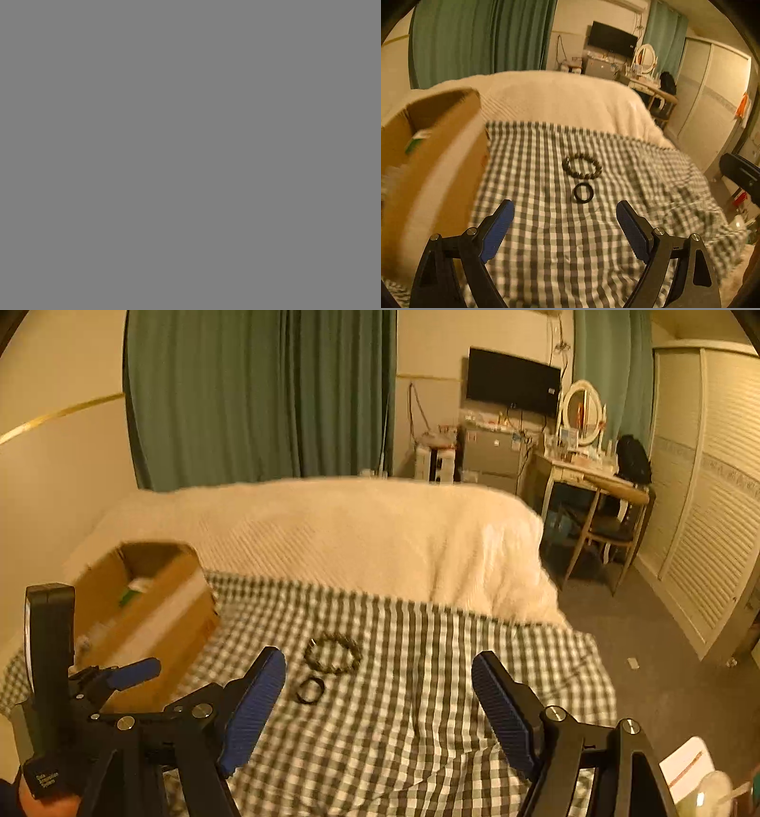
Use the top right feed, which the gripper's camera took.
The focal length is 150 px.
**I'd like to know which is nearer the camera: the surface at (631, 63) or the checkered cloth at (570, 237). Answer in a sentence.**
Of the checkered cloth at (570, 237) and the surface at (631, 63), the one nearer the lens is the checkered cloth at (570, 237).

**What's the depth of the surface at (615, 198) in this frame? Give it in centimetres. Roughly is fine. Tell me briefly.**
The depth of the surface at (615, 198) is 25 cm.

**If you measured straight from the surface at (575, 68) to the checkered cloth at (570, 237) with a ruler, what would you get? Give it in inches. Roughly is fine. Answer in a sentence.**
The distance of the surface at (575, 68) from the checkered cloth at (570, 237) is about 70 in.

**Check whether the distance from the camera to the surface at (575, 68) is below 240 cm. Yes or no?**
yes

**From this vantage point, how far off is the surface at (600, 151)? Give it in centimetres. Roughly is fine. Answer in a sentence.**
From the viewpoint of this photo, the surface at (600, 151) is 33 cm away.

